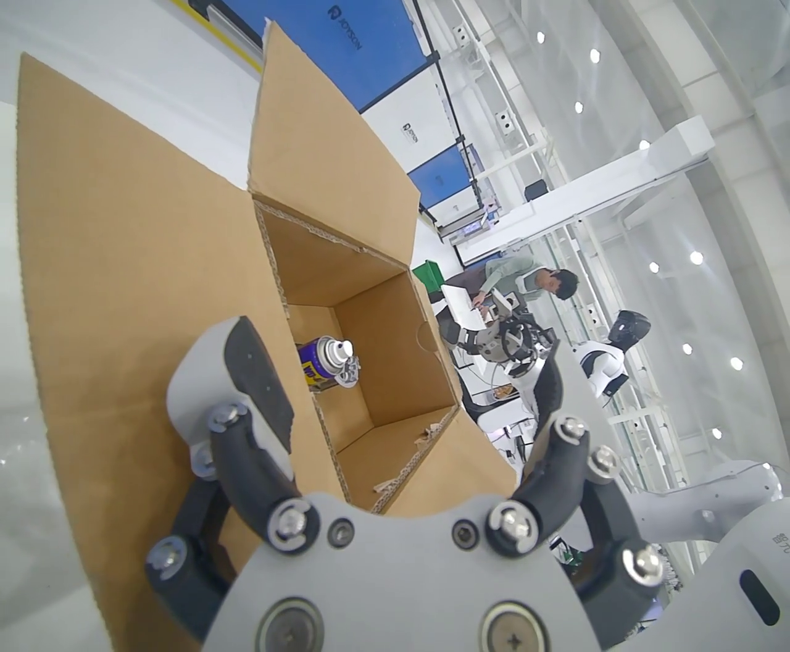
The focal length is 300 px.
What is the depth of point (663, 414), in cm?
547.4
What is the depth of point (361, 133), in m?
0.30
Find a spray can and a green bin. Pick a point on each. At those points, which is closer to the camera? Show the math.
Spray can: pixel (324, 356), depth ≈ 29.9 cm
Green bin: pixel (429, 272), depth ≈ 217.6 cm
Depths: 29.9 < 217.6
Closer to the camera: spray can
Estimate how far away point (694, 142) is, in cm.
381.4
